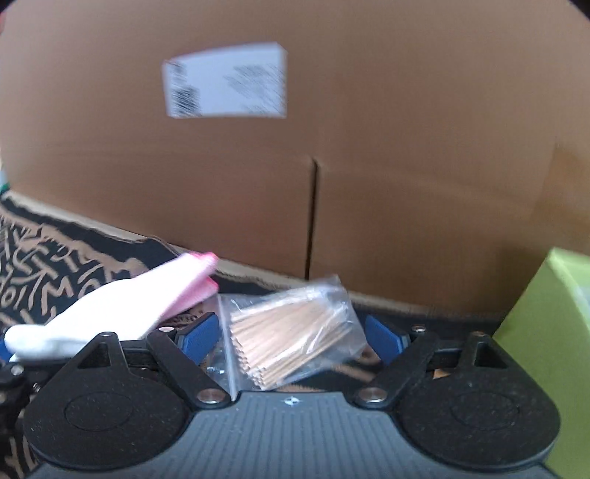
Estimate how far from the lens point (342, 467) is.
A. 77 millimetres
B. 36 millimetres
B.

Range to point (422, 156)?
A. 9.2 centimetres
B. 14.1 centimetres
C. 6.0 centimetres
B.

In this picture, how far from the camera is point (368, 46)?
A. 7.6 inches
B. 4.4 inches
B.

